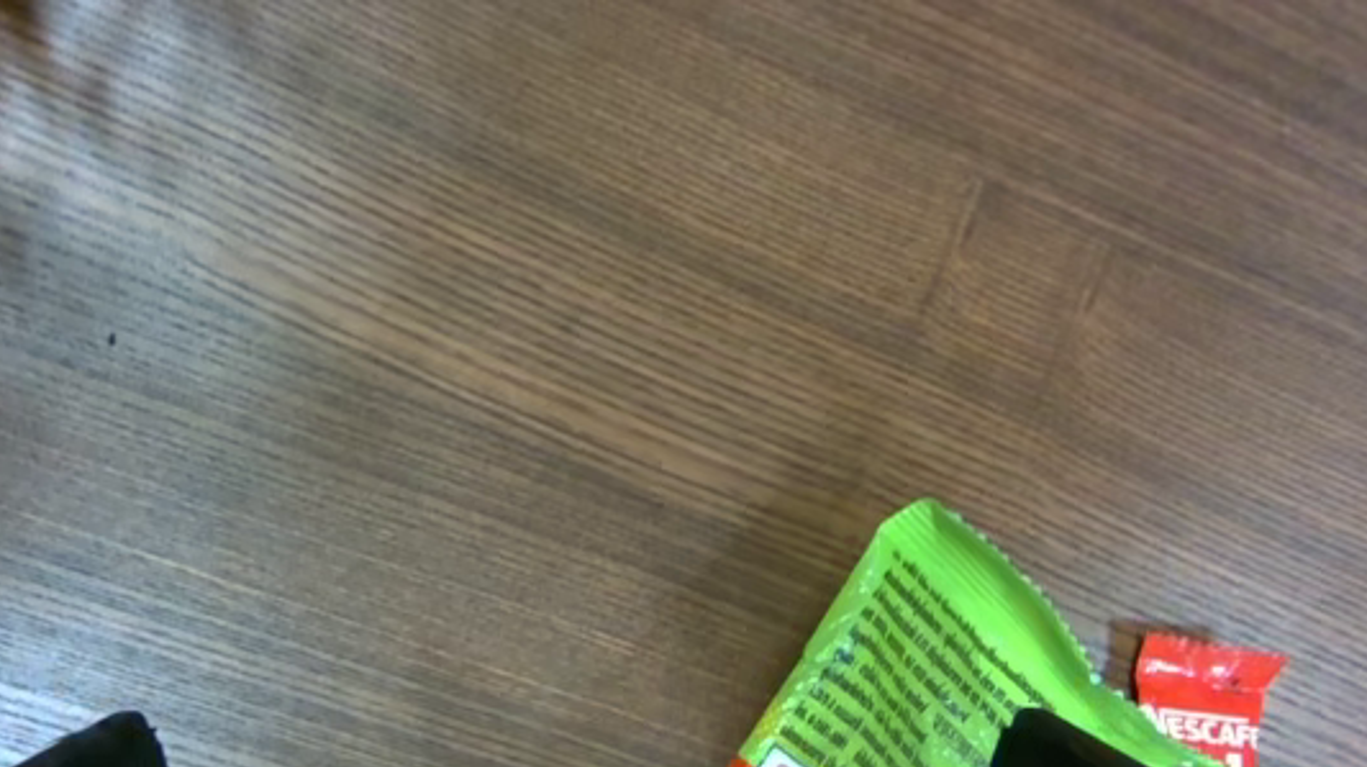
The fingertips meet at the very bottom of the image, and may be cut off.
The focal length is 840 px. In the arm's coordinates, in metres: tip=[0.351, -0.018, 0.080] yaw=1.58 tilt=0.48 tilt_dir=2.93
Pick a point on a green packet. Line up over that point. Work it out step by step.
Green packet: pixel (945, 650)
Where the gripper would land: (534, 618)
Offset right in the picture ≈ 0.084 m
Offset up in the picture ≈ -0.004 m
Picture right, in the arm's axes = (cos(yaw), sin(yaw)) = (cos(1.58), sin(1.58)) = (-0.009, 1.000)
Picture up, in the arm's axes = (-sin(yaw), cos(yaw)) = (-1.000, -0.009)
Move = offset right × picture right + offset up × picture up = 0.084 × (-0.009, 1.000) + (-0.004) × (-1.000, -0.009) = (0.003, 0.084) m
New position = tip + move = (0.351, -0.018) + (0.003, 0.084) = (0.354, 0.066) m
Distance to move = √(0.003² + 0.084²) = 0.084 m
Lined up before the move (within 0.02 m)? 0.084 ≥ 0.02, so no
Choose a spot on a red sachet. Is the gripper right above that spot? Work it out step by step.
Red sachet: pixel (1201, 681)
Where the gripper would land: (534, 618)
Offset right in the picture ≈ 0.165 m
Offset up in the picture ≈ -0.018 m
Picture right, in the arm's axes = (cos(yaw), sin(yaw)) = (cos(1.58), sin(1.58)) = (-0.009, 1.000)
Picture up, in the arm's axes = (-sin(yaw), cos(yaw)) = (-1.000, -0.009)
Move = offset right × picture right + offset up × picture up = 0.165 × (-0.009, 1.000) + (-0.018) × (-1.000, -0.009) = (0.017, 0.165) m
New position = tip + move = (0.351, -0.018) + (0.017, 0.165) = (0.368, 0.147) m
Distance to move = √(0.017² + 0.165²) = 0.166 m
Lined up (within 0.02 m)? 0.166 ≥ 0.02, so no
